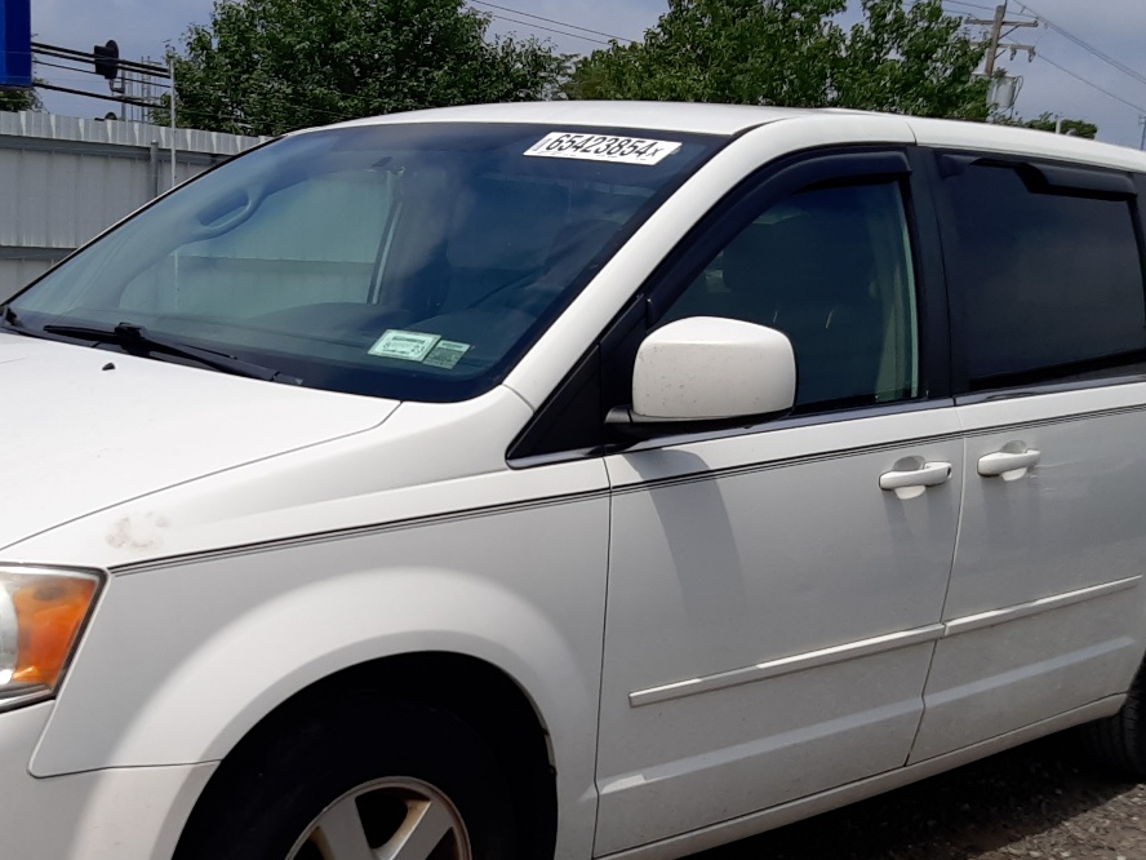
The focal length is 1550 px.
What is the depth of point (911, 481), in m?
3.14
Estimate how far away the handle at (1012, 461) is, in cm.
340.0
